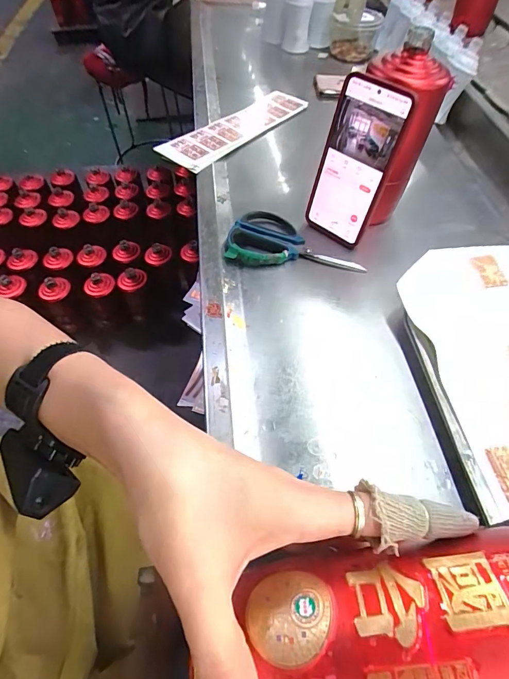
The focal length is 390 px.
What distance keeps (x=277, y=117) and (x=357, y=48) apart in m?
0.42

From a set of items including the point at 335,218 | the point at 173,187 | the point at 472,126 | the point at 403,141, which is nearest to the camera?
the point at 403,141

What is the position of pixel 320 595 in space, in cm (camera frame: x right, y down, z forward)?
(2.9, 11.5, 17.5)

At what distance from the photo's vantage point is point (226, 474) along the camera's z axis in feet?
0.57

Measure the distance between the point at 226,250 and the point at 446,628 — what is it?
393 millimetres

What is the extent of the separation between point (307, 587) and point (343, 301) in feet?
1.02

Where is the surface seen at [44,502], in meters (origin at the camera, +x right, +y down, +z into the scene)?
(-0.131, 0.102, 0.244)

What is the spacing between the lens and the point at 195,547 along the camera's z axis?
0.16m

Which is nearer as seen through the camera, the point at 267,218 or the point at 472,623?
the point at 472,623

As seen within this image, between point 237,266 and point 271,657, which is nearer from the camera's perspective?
point 271,657

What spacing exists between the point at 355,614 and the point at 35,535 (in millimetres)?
293

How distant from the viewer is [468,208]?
0.57 m

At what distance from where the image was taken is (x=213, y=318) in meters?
0.41

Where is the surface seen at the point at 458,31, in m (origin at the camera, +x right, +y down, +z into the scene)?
(0.372, -0.561, 0.710)

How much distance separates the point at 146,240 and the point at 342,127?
0.86 meters

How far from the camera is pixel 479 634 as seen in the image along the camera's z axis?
0.15 meters

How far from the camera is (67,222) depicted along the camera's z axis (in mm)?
1178

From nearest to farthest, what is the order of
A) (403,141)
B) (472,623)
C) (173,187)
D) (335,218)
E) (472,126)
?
(472,623)
(403,141)
(335,218)
(472,126)
(173,187)

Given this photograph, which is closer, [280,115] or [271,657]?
[271,657]

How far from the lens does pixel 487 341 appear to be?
390 mm

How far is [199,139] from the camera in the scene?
0.60m

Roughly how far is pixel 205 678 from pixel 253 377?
241 millimetres

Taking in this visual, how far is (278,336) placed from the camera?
403mm
